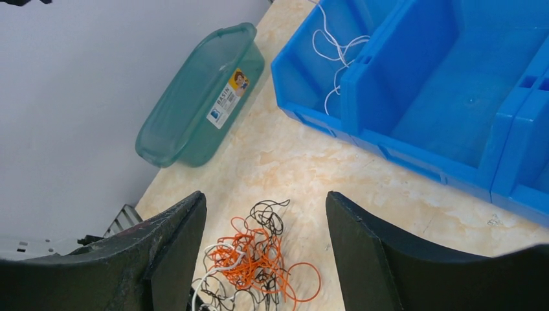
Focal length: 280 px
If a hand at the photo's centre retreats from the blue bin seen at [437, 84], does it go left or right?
left
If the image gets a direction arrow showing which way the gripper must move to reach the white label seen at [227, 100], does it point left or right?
left
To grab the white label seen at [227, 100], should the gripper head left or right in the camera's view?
left
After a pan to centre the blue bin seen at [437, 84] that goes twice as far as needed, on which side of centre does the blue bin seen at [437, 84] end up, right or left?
left
